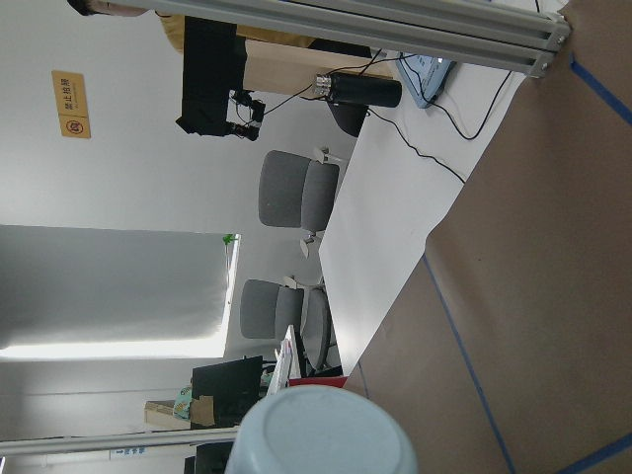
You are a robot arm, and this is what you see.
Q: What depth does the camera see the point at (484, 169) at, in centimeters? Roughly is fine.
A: 67 centimeters or so.
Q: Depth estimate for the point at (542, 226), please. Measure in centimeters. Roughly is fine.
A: The depth is 56 centimeters.
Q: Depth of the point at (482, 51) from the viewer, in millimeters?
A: Approximately 516 millimeters.
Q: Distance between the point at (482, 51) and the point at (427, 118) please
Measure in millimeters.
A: Looks like 537 millimeters.
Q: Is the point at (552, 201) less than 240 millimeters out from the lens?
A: no
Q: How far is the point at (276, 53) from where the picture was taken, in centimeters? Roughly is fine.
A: 116 centimeters.
